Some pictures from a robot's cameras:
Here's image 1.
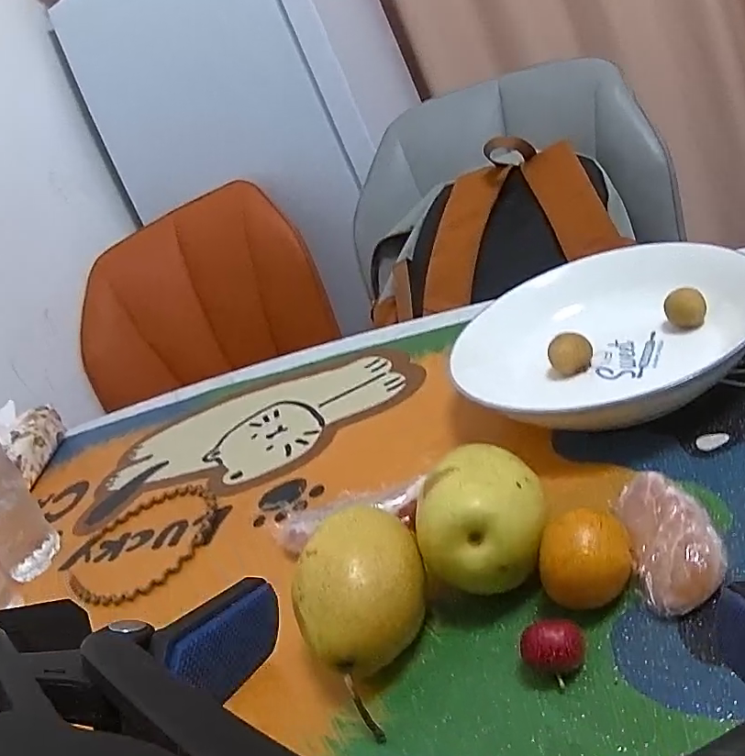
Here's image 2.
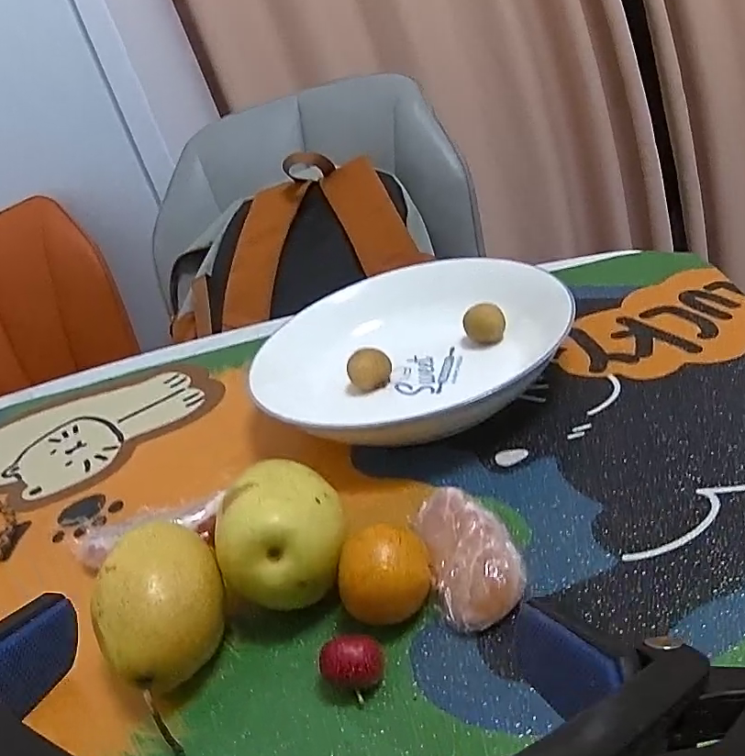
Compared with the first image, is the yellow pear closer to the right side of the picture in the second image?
no

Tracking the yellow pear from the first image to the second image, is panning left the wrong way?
no

